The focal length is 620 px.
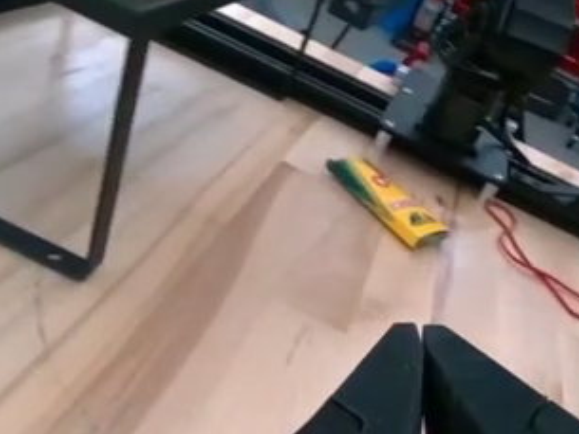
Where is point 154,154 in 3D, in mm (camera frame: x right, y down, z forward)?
(-87, -41, 423)

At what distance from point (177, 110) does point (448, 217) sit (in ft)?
0.744

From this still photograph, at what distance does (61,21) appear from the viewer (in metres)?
0.543

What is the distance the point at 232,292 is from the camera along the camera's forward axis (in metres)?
0.336

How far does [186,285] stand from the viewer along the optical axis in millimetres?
331

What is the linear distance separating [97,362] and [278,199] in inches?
7.33

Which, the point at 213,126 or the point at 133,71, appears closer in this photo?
the point at 133,71

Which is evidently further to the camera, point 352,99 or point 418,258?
point 352,99

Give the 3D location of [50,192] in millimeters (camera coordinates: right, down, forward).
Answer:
(-130, -13, 357)

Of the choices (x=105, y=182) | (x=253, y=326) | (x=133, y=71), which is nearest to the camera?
(x=133, y=71)

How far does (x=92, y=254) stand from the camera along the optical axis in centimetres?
30.4

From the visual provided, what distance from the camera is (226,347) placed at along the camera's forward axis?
0.302 metres

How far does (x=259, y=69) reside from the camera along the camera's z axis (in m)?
0.572

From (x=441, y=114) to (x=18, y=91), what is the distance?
33.0 cm

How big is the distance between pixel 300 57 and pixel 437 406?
50.4 centimetres

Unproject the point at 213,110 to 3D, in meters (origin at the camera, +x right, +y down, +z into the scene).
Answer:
(-0.058, -0.083, 0.504)

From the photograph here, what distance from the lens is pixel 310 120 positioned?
550 mm

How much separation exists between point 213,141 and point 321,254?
5.19 inches

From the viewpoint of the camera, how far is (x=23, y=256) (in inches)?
12.23

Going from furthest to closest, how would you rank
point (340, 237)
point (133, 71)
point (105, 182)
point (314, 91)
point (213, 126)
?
point (314, 91) → point (213, 126) → point (340, 237) → point (105, 182) → point (133, 71)

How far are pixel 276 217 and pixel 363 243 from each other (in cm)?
6.2

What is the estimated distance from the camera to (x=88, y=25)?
55.3cm
